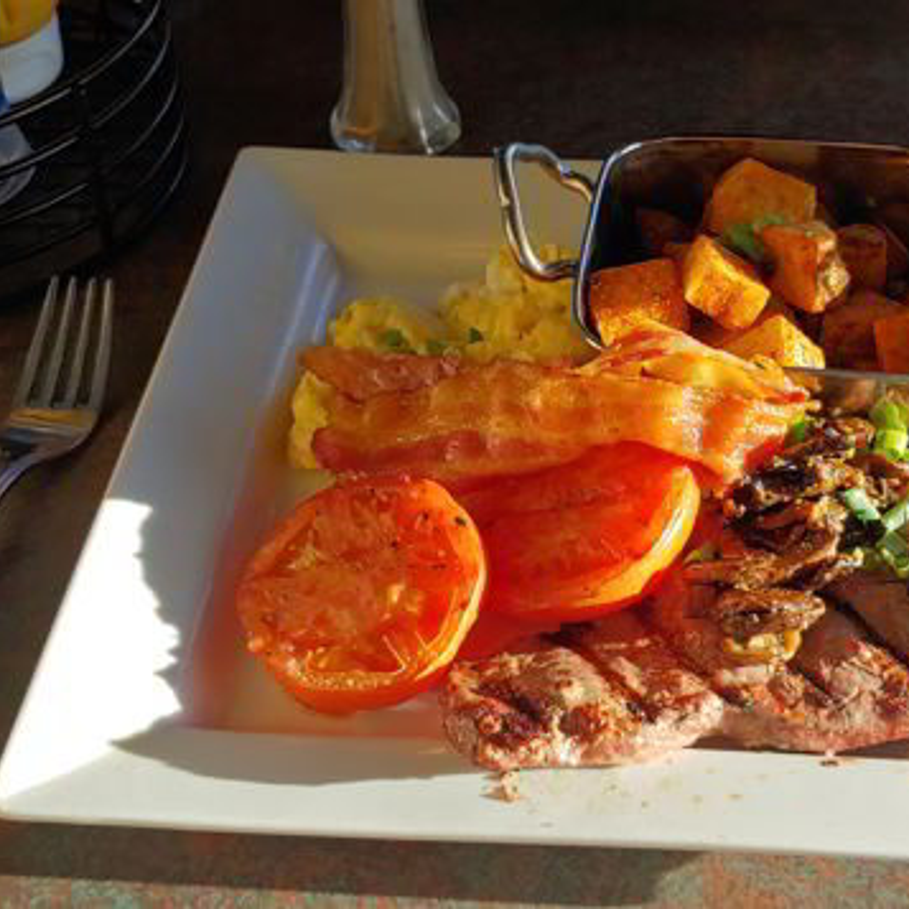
Tell me the width of the grilled tomato half near <365, 591> in the real world.
A: 0.062 m B: 0.088 m

A

Determine the length of the bacon strip near <543, 421>.
A: 0.126 m B: 0.216 m

A

What's the camera depth reading for the white square plate?
A: 0.454 m B: 0.263 m

A

From this vantage point, how far off is the small metal pot?
A: 0.591 m B: 0.300 m C: 1.164 m

A

